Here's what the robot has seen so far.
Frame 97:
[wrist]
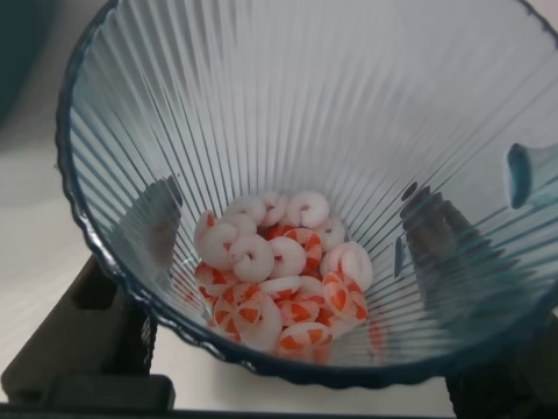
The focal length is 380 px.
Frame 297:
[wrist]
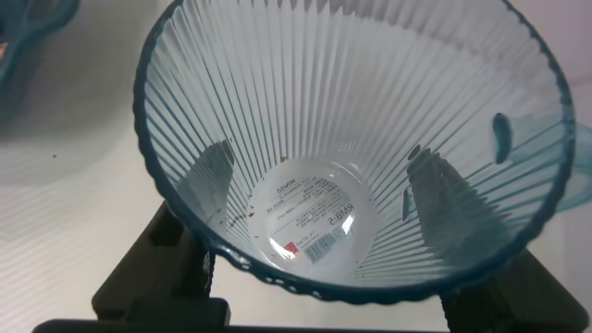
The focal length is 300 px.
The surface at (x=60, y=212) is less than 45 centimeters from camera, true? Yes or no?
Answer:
Yes
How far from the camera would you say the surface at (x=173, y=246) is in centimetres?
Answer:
7.7 centimeters
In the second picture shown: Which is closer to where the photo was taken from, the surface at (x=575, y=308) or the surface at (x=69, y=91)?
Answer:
The surface at (x=575, y=308)
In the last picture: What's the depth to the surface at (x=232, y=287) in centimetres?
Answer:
23.3 centimeters
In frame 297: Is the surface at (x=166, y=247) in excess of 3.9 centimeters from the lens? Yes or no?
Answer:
Yes
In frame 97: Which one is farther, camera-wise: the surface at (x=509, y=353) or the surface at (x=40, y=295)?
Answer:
The surface at (x=40, y=295)
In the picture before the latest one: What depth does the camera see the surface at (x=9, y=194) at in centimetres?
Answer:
15.9 centimeters
